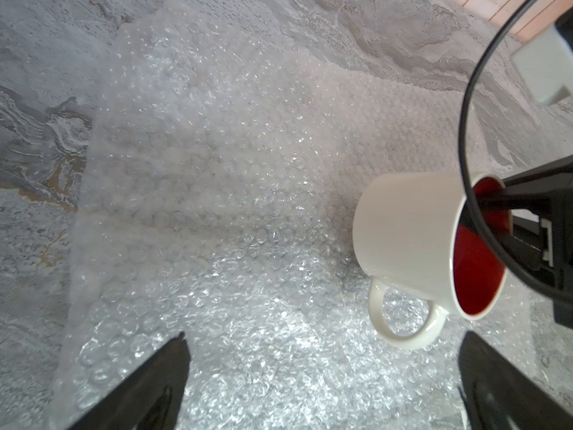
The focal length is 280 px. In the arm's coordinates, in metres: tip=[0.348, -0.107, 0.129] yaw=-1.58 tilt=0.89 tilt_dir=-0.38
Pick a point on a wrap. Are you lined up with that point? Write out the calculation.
Wrap: pixel (212, 194)
Going straight down, the gripper lands at: (258, 318)
Gap right in the image: about -0.040 m
Gap up in the image: about 0.081 m
Image right, in the arm's axes = (cos(yaw), sin(yaw)) = (cos(-1.58), sin(-1.58)) = (-0.009, -1.000)
Image up, in the arm's axes = (-sin(yaw), cos(yaw)) = (1.000, -0.009)
Move = gap right * image right + gap up * image up = -0.040 * (-0.009, -1.000) + 0.081 * (1.000, -0.009) = (0.081, 0.039) m
New position = tip + move = (0.348, -0.107) + (0.081, 0.039) = (0.429, -0.068) m
Distance to move = sqrt(0.081^2 + 0.039^2) = 0.090 m
Lined up (within 0.02 m)? 0.090 >= 0.02, so no
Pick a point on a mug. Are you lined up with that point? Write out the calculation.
Mug: pixel (404, 227)
Going straight down, the gripper lands at: (258, 318)
Gap right in the image: about 0.068 m
Gap up in the image: about 0.050 m
Image right, in the arm's axes = (cos(yaw), sin(yaw)) = (cos(-1.58), sin(-1.58)) = (-0.009, -1.000)
Image up, in the arm's axes = (-sin(yaw), cos(yaw)) = (1.000, -0.009)
Move = gap right * image right + gap up * image up = 0.068 * (-0.009, -1.000) + 0.050 * (1.000, -0.009) = (0.049, -0.068) m
New position = tip + move = (0.348, -0.107) + (0.049, -0.068) = (0.397, -0.175) m
Distance to move = sqrt(0.049^2 + (-0.068)^2) = 0.084 m
Lined up (within 0.02 m)? 0.084 >= 0.02, so no
